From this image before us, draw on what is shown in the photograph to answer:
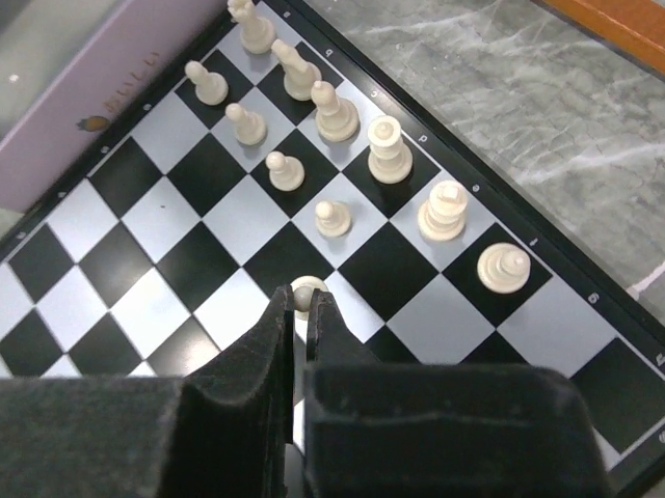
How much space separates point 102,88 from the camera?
0.220 m

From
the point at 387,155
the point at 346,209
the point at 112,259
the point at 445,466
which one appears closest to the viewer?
the point at 445,466

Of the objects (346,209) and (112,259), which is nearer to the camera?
(346,209)

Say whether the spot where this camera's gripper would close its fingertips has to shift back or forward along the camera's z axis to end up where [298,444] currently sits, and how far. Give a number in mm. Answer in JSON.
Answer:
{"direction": "back", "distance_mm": 99}

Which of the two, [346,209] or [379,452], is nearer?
[379,452]

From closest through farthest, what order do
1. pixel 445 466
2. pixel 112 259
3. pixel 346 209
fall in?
pixel 445 466 → pixel 346 209 → pixel 112 259

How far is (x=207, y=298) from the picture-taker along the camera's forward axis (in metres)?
0.210

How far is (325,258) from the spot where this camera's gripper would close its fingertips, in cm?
5.4

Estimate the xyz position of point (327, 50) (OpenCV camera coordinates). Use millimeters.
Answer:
(-2, -95, 215)

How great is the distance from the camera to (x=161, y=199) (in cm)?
22.2

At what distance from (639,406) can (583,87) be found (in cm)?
13.8

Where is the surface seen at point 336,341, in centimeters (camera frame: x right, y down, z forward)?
(0.1, 2.0, 9.6)

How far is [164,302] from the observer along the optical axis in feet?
0.701

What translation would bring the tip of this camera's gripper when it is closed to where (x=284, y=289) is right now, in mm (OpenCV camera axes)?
(-7, -5, -7)

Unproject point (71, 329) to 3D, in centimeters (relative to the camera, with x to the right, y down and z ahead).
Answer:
(-13.1, 4.0, 22.2)

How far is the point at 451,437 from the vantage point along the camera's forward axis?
31 millimetres

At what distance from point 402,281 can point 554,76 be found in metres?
0.120

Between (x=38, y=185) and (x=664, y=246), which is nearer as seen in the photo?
(x=664, y=246)

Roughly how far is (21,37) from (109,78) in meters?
0.107

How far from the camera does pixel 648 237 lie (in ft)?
0.631

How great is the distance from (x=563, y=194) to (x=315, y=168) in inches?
4.40

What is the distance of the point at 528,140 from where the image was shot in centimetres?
20.7

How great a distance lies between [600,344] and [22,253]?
27.7 cm

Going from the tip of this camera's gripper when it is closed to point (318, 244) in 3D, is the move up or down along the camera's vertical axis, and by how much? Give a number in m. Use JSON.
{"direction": "up", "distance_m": 0.020}

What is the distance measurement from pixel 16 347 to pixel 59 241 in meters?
0.058

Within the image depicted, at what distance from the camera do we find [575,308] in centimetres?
17.9

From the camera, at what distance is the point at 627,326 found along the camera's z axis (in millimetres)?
175
